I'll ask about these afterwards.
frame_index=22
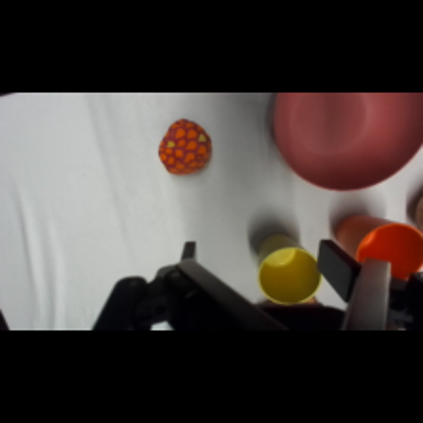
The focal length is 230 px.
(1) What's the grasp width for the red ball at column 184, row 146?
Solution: The span of the red ball at column 184, row 146 from edge to edge is 2.5in.
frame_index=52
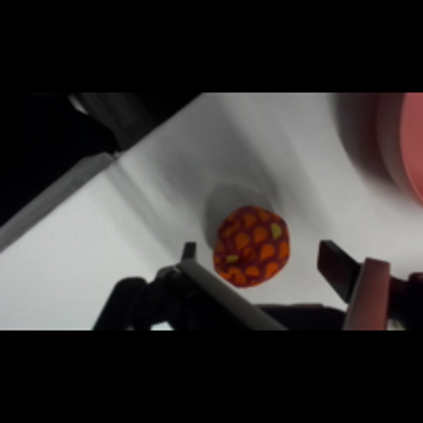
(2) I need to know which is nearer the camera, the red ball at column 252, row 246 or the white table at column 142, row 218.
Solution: Of the red ball at column 252, row 246 and the white table at column 142, row 218, the lower depth value goes to the red ball.
